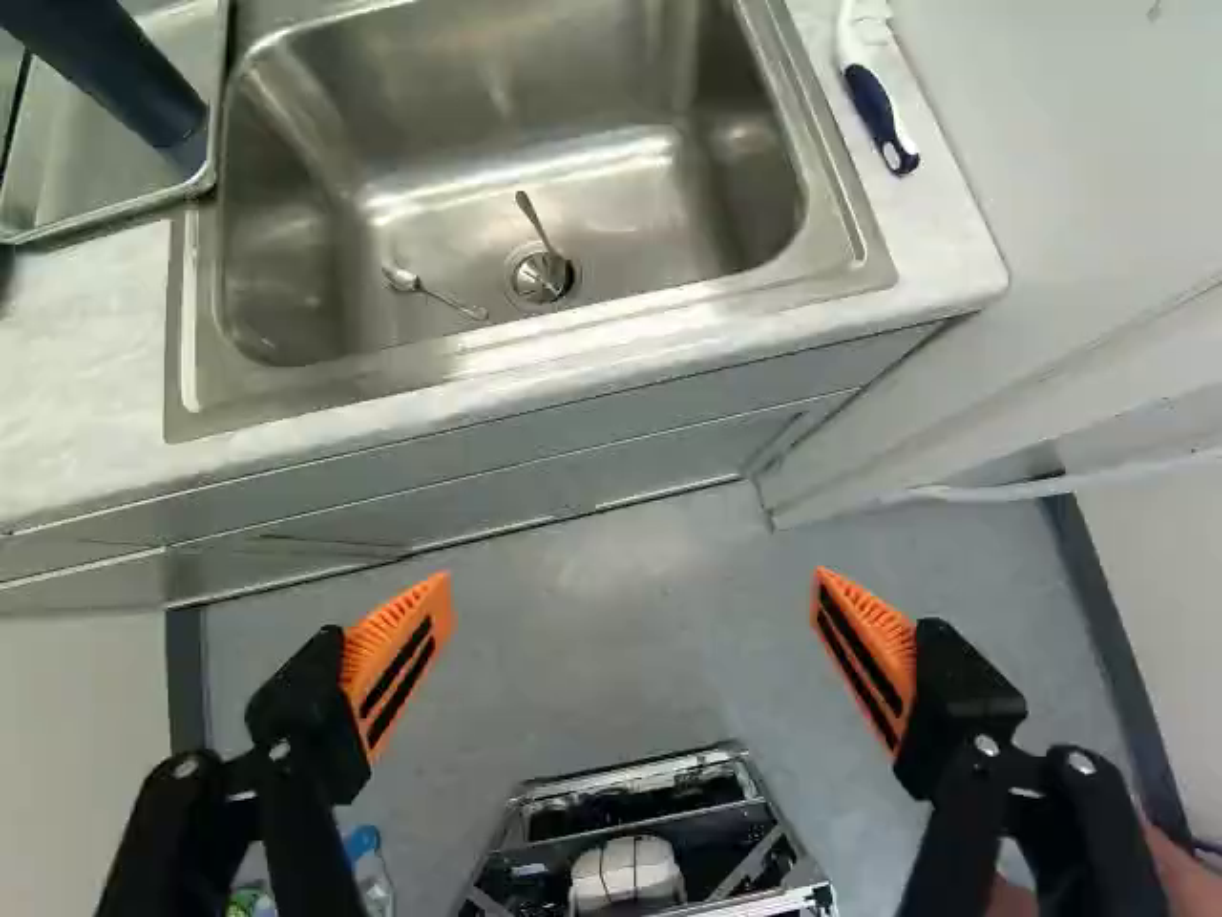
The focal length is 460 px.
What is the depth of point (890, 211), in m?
0.397
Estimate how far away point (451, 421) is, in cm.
39.1
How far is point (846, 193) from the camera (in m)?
0.401
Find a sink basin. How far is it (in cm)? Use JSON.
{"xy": [367, 253], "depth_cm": 62.3}
